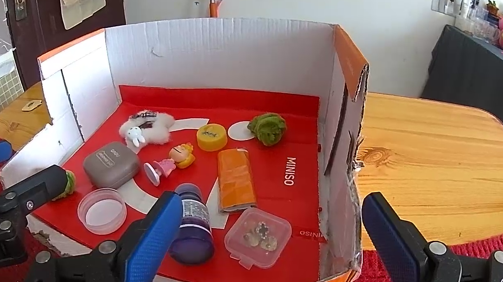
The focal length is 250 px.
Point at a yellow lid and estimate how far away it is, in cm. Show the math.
Location: (212, 135)
Endpoints: (197, 139), (226, 135)
Apparent span = sqrt((226 - 197)^2 + (139 - 135)^2) = 29 px
Real span: about 2.7 cm
Depth = focal length * real span / apparent span = 250 * 2.7 / 29 = 23.3 cm
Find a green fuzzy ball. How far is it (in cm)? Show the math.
Location: (269, 126)
Endpoints: (258, 116), (281, 139)
Apparent span = sqrt((281 - 258)^2 + (139 - 116)^2) = 33 px
Real span: about 2.9 cm
Depth = focal length * real span / apparent span = 250 * 2.9 / 33 = 22.0 cm
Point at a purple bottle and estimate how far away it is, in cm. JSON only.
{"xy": [191, 246], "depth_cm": 12.5}
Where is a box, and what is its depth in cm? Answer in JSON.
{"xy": [314, 61], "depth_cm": 23.0}
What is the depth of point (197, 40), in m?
0.23
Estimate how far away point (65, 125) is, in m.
0.19
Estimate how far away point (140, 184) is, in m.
0.18
